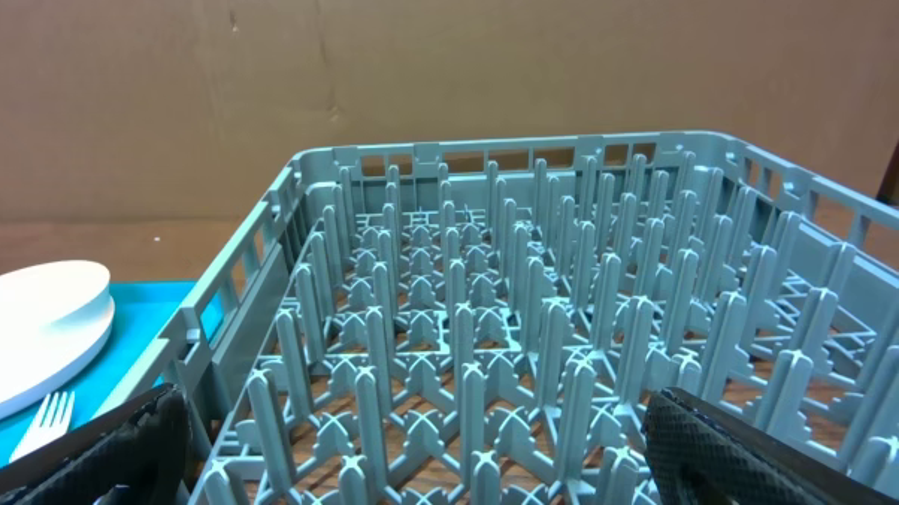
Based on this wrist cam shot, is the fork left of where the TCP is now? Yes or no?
Yes.
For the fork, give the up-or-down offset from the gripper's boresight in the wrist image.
Down 7.0 inches.
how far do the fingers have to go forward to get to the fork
6.9 inches.
